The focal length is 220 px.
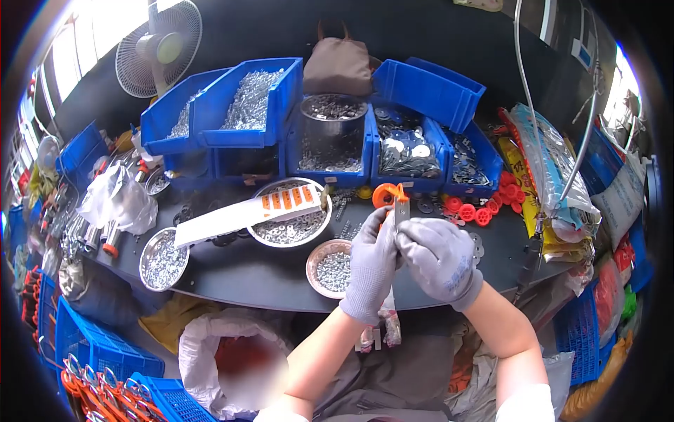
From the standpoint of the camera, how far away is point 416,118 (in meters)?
0.654

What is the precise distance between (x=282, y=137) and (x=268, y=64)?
0.303m

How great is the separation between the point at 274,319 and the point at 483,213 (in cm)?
75.0

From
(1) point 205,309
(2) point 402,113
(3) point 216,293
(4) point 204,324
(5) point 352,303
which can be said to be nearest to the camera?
(5) point 352,303

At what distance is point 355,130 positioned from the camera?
69.6 cm

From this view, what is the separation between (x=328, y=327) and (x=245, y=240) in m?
0.325

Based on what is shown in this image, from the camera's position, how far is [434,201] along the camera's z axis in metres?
0.563

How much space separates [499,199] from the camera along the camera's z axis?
21.04 inches

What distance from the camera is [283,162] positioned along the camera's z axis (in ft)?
1.631

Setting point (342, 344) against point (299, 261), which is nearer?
point (342, 344)

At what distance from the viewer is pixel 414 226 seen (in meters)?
0.225

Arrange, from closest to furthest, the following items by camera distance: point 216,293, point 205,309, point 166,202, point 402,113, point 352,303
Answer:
point 352,303 < point 216,293 < point 166,202 < point 402,113 < point 205,309

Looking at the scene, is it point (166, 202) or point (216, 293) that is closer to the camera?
point (216, 293)

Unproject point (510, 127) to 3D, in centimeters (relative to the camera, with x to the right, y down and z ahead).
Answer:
(74.5, -35.0, 61.5)

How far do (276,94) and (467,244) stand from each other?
0.414 metres

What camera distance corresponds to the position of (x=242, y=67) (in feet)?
1.656

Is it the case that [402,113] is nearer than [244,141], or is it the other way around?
[244,141]

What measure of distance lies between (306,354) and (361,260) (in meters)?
0.155

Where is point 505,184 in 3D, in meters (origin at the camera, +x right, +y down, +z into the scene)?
(0.607, -0.094, 0.573)

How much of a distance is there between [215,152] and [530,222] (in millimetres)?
980

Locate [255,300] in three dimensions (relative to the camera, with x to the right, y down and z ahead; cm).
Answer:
(-16.0, 18.4, 40.0)

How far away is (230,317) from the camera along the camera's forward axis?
0.496 meters

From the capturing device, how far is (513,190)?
0.534 m
